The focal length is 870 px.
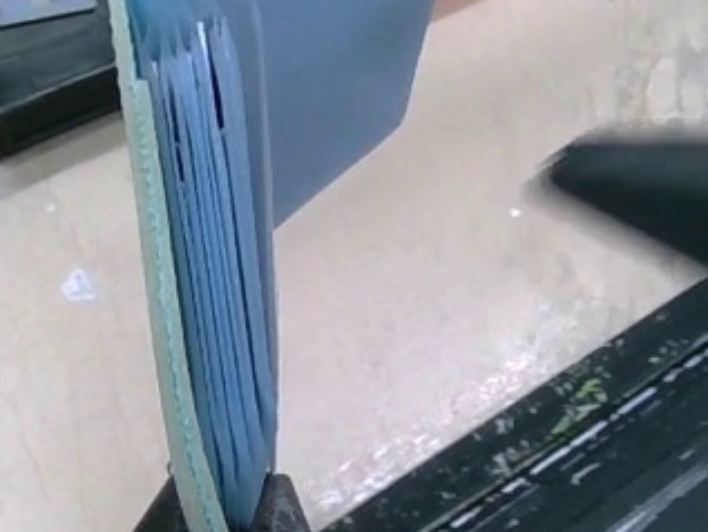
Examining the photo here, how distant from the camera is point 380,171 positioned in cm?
49.8

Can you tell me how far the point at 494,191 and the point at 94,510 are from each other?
28.8cm

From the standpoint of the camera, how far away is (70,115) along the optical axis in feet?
1.350

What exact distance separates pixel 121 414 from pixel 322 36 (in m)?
0.327

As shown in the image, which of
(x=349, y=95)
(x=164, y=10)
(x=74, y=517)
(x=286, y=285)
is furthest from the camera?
(x=286, y=285)

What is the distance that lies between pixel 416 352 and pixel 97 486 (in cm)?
19.1

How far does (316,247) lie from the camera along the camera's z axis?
481 mm

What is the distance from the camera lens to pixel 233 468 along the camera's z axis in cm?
11.9

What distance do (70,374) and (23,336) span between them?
3.0 cm

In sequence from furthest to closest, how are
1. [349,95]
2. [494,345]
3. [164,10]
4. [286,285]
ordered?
[494,345] > [286,285] > [349,95] > [164,10]

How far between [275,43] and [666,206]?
0.068 meters

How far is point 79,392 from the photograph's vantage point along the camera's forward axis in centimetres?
43.1

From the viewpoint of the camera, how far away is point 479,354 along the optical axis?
0.510 m

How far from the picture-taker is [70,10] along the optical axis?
44.2 cm

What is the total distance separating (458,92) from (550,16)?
0.258 feet

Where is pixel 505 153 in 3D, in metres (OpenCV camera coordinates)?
(0.088, -0.065, 0.526)

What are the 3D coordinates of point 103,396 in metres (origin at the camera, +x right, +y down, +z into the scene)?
(-0.129, 0.067, 0.435)

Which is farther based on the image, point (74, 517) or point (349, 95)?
point (74, 517)

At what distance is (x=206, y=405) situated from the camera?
0.373ft

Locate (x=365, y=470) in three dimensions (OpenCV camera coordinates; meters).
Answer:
(0.006, 0.115, 0.481)

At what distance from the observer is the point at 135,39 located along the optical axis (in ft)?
0.345

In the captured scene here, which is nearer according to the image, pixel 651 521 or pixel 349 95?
pixel 349 95

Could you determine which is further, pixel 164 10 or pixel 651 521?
pixel 651 521
